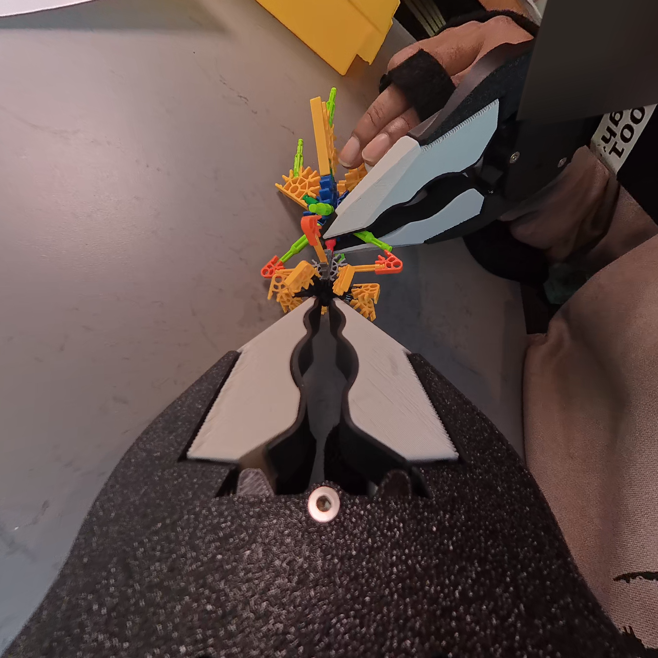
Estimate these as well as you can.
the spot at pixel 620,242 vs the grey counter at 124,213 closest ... grey counter at 124,213
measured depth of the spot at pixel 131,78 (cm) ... 17
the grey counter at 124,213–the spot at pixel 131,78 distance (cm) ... 10
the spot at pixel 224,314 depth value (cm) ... 15
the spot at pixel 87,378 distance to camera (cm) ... 11
